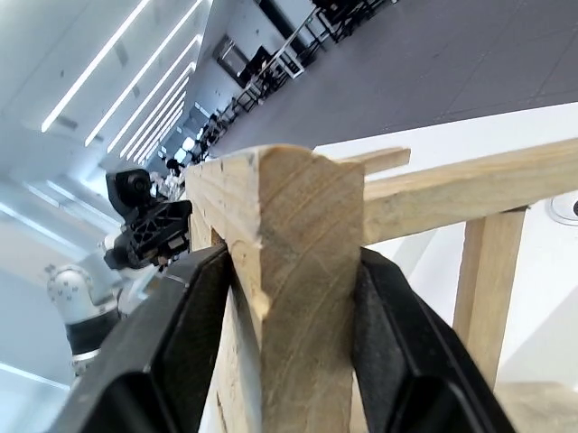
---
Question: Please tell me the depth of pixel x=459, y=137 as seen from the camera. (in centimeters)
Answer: About 42.2 cm.

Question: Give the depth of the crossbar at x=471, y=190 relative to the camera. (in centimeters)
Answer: 8.5 cm or so.

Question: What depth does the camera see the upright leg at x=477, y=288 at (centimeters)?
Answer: 11.9 cm.

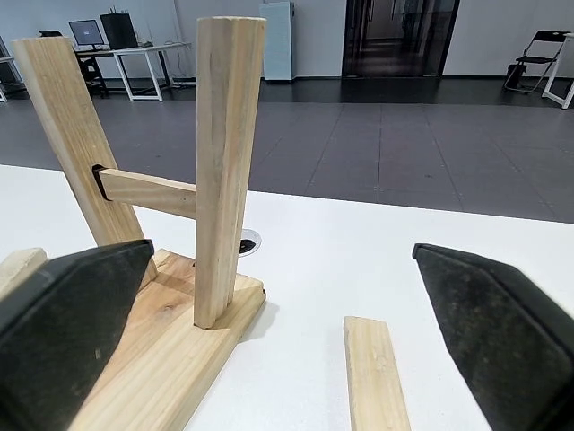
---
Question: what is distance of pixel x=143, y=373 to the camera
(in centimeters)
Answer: That's 20.6 cm.

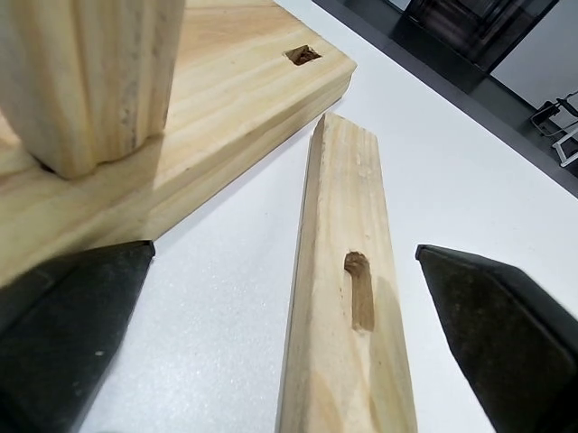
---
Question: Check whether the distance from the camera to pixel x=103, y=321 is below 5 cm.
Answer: Nope

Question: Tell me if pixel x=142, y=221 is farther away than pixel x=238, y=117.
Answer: Nope

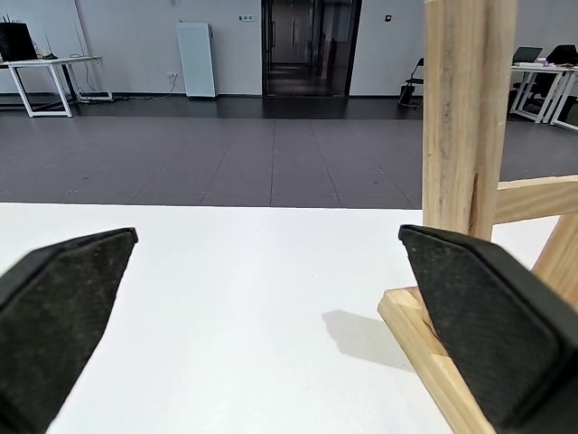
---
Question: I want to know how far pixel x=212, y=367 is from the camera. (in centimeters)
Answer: About 21.7 cm.

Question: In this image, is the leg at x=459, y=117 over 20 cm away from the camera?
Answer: Nope

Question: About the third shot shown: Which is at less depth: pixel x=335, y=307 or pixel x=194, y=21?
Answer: pixel x=335, y=307

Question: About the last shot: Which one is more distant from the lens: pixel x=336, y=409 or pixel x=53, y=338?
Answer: I think pixel x=336, y=409.

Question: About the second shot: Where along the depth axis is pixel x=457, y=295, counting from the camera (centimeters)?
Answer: About 7.3 cm.

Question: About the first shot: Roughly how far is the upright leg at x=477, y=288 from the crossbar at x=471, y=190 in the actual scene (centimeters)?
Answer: Somewhere around 5.6 cm.

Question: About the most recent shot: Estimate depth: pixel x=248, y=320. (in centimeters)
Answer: The depth is 25.8 cm.

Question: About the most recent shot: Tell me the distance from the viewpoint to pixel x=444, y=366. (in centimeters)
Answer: Maybe 18.6 cm.

